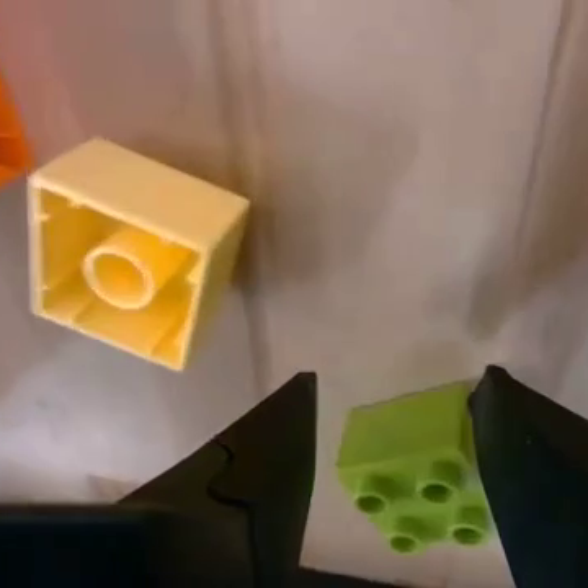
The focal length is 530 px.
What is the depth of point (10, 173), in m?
0.106
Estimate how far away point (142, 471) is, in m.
0.177
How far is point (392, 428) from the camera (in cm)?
12.2
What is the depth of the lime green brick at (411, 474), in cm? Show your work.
True size: about 3.7 cm
Edge pixels: (402, 396), (421, 553)
Size in pixels = sqrt((421 - 402)^2 + (553 - 396)^2) = 158 px
Depth = focal length * true size / size in pixels = 530 * 3.7 / 158 = 12.4 cm
